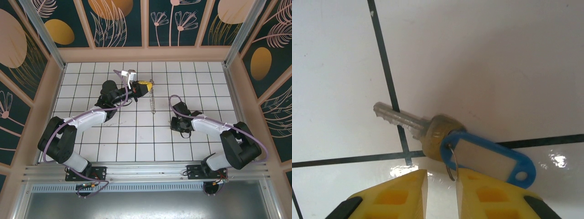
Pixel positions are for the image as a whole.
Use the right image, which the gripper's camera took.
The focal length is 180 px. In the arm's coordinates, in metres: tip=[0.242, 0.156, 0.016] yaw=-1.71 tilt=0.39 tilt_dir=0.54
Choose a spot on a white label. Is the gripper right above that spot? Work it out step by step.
White label: pixel (488, 157)
Spot straight below the gripper: (445, 171)
Gap right in the image ~ 0.023 m
Gap up in the image ~ 0.010 m
Image right, in the arm's axes = (cos(yaw), sin(yaw)) = (cos(-1.71), sin(-1.71)) = (-0.139, -0.990)
Image up, in the arm's axes = (-sin(yaw), cos(yaw)) = (0.990, -0.139)
Move = gap right * image right + gap up * image up = 0.023 * (-0.139, -0.990) + 0.010 * (0.990, -0.139) = (0.007, -0.024) m
Goal = tip + move = (0.242, 0.156) + (0.007, -0.024) = (0.249, 0.132) m
Length of the move = sqrt(0.007**2 + (-0.024)**2) = 0.025 m
Lined up (within 0.02 m)? 0.025 >= 0.02, so no
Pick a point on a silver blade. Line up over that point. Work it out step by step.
Silver blade: pixel (413, 124)
Spot straight below the gripper: (445, 171)
Gap right in the image ~ -0.017 m
Gap up in the image ~ 0.027 m
Image right, in the arm's axes = (cos(yaw), sin(yaw)) = (cos(-1.71), sin(-1.71)) = (-0.139, -0.990)
Image up, in the arm's axes = (-sin(yaw), cos(yaw)) = (0.990, -0.139)
Move = gap right * image right + gap up * image up = -0.017 * (-0.139, -0.990) + 0.027 * (0.990, -0.139) = (0.029, 0.013) m
Goal = tip + move = (0.242, 0.156) + (0.029, 0.013) = (0.271, 0.169) m
Length of the move = sqrt(0.029**2 + 0.013**2) = 0.032 m
Already lined up (within 0.02 m)? 0.032 >= 0.02, so no
